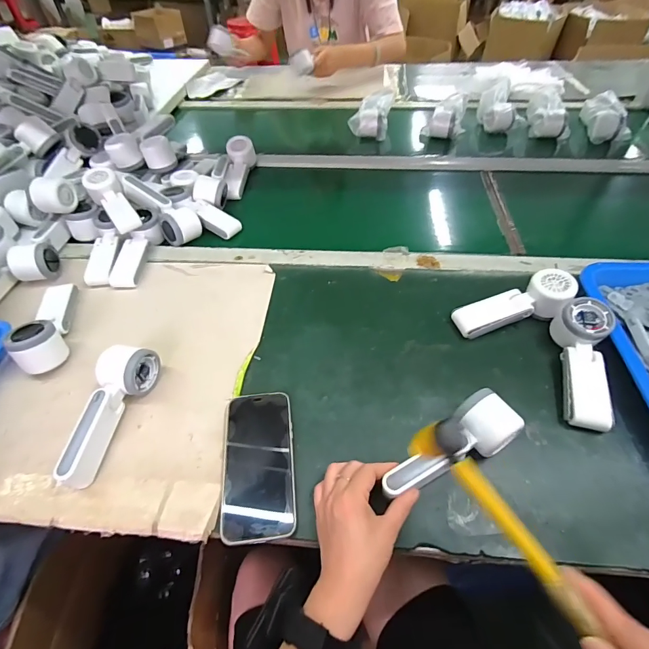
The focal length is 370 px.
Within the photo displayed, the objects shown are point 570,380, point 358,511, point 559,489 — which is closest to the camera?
point 358,511

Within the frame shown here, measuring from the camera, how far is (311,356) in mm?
521

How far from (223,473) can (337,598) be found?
173 millimetres

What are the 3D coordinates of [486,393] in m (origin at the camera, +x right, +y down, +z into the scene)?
(0.180, 0.076, 0.414)

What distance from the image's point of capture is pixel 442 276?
0.599m

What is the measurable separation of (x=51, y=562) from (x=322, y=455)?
0.667 metres

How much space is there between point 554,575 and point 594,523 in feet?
0.512

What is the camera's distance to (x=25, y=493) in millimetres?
407

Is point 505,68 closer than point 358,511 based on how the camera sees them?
No

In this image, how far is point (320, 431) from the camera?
447mm

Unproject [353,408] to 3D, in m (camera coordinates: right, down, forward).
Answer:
(0.036, 0.105, 0.469)

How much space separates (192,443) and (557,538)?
397 millimetres

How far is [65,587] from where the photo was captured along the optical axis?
28.18 inches

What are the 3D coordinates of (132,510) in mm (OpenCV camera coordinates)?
(-204, 198, 396)

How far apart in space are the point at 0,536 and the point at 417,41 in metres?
2.582

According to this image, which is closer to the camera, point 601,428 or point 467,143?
point 601,428

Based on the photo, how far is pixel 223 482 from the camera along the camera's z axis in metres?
0.406

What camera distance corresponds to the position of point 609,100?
35.10 inches

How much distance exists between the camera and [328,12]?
1247mm

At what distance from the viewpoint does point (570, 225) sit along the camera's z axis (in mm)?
1244

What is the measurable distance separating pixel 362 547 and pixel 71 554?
73.1cm

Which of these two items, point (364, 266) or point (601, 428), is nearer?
point (601, 428)

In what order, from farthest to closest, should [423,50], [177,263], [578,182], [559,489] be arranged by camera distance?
[423,50] → [578,182] → [177,263] → [559,489]
